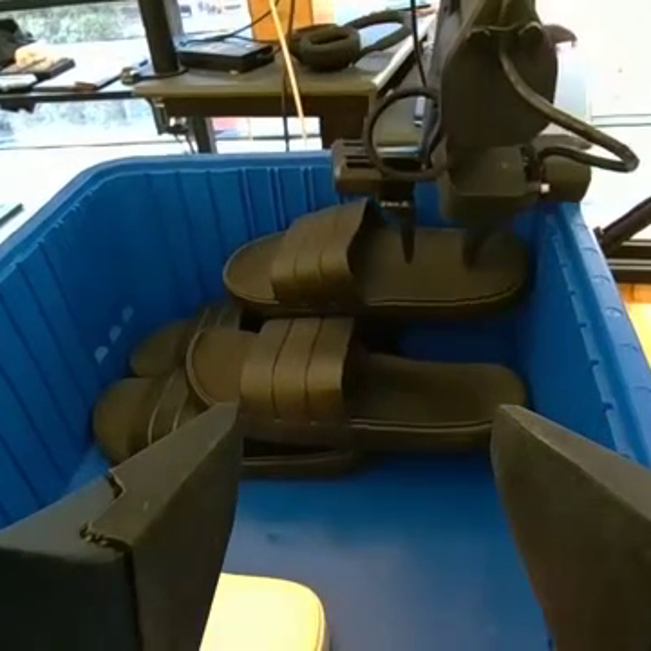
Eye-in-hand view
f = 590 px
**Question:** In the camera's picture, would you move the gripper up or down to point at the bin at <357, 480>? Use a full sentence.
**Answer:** Aiming the end effector at the bin at <357, 480> requires, in the camera image, a move down.

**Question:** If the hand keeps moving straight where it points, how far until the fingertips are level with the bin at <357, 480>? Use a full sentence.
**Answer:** To be level with the bin at <357, 480>, the gripper must still advance 31.2 centimeters.

